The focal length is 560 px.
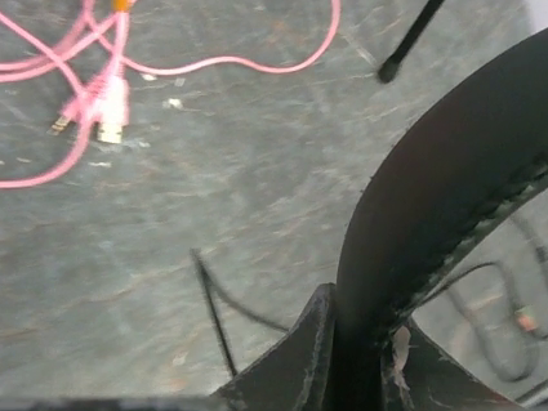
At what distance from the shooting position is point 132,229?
0.388 metres

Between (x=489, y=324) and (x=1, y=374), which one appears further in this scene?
(x=489, y=324)

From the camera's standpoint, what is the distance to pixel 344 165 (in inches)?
20.03

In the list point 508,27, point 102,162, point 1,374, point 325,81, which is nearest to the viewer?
point 1,374

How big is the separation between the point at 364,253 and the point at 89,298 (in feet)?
0.989

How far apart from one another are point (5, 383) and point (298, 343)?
0.287 metres

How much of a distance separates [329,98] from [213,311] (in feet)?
0.735

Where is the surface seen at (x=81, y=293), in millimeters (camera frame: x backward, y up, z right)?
(-362, -54, -116)

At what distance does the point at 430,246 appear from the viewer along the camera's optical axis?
8.1 centimetres

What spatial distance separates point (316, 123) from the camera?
498 millimetres

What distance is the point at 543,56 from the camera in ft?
0.265

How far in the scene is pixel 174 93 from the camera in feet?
1.397

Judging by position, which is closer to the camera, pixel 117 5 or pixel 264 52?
pixel 117 5

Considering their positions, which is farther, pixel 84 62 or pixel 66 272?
pixel 84 62

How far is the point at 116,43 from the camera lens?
0.370 meters

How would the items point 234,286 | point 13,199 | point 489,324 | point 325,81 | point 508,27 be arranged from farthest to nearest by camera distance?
point 508,27 → point 489,324 → point 325,81 → point 234,286 → point 13,199

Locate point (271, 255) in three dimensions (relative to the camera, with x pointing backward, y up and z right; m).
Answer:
(-0.444, -0.040, -0.001)

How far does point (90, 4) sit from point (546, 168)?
381 mm

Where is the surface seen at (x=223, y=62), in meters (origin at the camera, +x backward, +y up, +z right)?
(-0.456, 0.113, -0.038)

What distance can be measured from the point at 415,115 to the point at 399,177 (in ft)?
1.683

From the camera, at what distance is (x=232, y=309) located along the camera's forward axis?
41.5cm

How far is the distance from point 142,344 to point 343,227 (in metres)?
0.200

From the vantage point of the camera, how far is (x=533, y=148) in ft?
0.238
